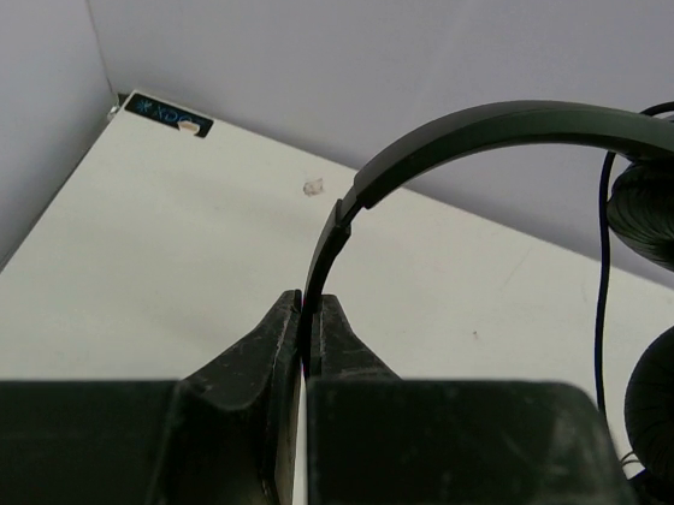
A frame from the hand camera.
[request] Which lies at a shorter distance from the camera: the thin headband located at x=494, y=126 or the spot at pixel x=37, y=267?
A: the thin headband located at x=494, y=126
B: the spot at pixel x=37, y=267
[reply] A: the thin headband located at x=494, y=126
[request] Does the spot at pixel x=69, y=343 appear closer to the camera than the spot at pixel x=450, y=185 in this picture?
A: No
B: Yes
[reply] B: Yes
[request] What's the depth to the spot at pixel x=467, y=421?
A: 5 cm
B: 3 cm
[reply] B: 3 cm
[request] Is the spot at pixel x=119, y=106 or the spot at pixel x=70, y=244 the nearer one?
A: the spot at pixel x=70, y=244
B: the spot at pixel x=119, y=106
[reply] A: the spot at pixel x=70, y=244
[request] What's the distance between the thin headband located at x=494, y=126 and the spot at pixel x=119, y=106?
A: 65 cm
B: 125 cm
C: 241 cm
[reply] A: 65 cm
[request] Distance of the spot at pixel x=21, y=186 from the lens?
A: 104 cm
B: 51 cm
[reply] B: 51 cm
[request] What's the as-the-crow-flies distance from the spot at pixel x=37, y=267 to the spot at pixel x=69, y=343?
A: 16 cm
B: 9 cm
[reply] B: 9 cm
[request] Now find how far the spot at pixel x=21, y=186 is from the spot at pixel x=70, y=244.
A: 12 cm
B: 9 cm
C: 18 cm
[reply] B: 9 cm
